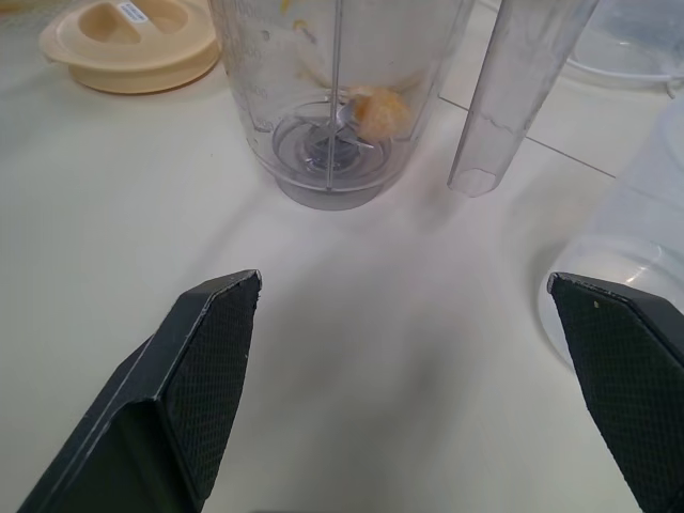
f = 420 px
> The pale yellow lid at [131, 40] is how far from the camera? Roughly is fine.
Approximately 0.31 m.
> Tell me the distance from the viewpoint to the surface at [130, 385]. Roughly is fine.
Approximately 0.06 m.
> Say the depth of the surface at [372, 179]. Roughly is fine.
It's roughly 0.23 m from the lens.
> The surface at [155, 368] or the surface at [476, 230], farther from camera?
The surface at [476, 230] is farther.
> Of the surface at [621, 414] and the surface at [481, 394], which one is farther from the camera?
the surface at [481, 394]
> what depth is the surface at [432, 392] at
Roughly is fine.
About 0.18 m from the camera.
